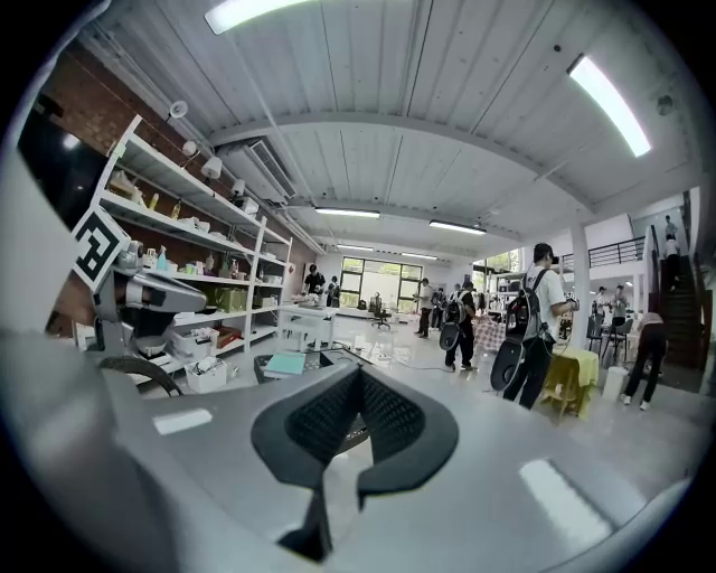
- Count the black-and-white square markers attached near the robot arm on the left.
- There is one black-and-white square marker.
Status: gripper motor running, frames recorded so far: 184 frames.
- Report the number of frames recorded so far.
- So far, 184 frames have been recorded.
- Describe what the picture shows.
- A fisheye view past a dark gripper shows a large bright room with white shelves on the left, several people standing around, some wearing backpacks, and a staircase on the right.
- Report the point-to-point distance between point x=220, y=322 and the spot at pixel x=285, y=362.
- 2.29 m
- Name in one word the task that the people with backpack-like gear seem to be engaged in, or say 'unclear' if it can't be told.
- Unclear
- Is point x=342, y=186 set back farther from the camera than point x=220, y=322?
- Yes
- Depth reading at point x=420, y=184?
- 2.39 m
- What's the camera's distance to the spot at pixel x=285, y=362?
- 0.76 m
